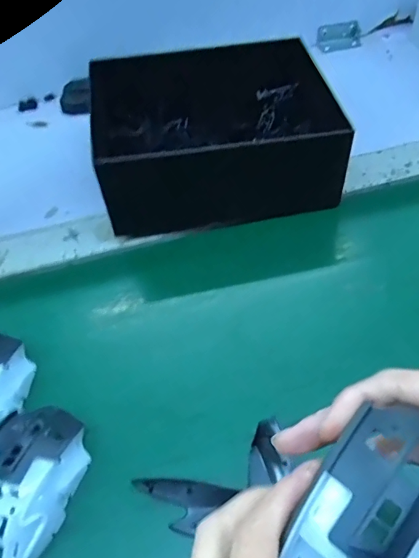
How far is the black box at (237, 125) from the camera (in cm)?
49.8
